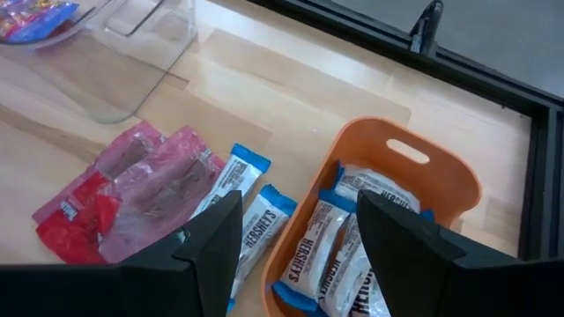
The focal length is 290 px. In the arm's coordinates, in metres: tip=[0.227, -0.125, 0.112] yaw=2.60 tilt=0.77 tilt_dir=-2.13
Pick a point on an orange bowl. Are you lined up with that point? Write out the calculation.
Orange bowl: pixel (401, 167)
Spot straight below the gripper: (294, 236)
Error right in the picture ≈ 0.087 m
Error up in the picture ≈ 0.057 m
Picture right, in the arm's axes = (cos(yaw), sin(yaw)) = (cos(2.60), sin(2.60)) = (-0.857, 0.516)
Picture up, in the arm's axes = (-sin(yaw), cos(yaw)) = (-0.516, -0.857)
Move = error right × picture right + error up × picture up = 0.087 × (-0.857, 0.516) + 0.057 × (-0.516, -0.857) = (-0.104, -0.004) m
Goal = tip + move = (0.227, -0.125) + (-0.104, -0.004) = (0.123, -0.129) m
Length of the move = √((-0.104)² + (-0.004)²) = 0.104 m
Lined up (within 0.02 m)? 0.104 ≥ 0.02, so no
